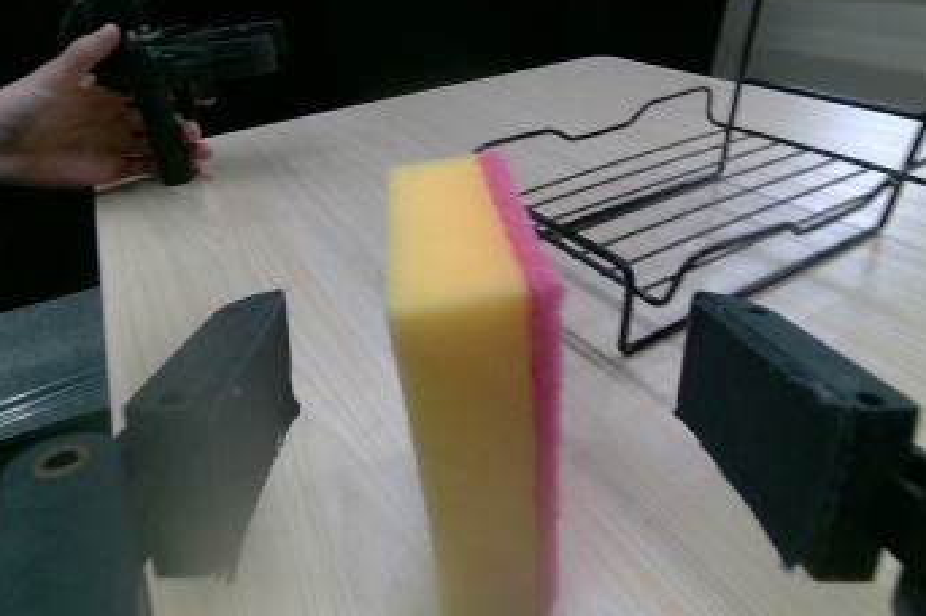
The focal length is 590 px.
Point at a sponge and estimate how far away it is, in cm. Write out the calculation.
Position in the image: (471, 276)
Endpoints: (403, 385), (560, 385)
Size in the image = 560 − 403 = 157 px
Actual size ≈ 3.0 cm
Depth = focal length × actual size / size in the image = 590 × 3.0 / 157 = 11.3 cm
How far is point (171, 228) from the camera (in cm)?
39.5
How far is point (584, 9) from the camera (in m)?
1.102
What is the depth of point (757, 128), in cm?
46.8
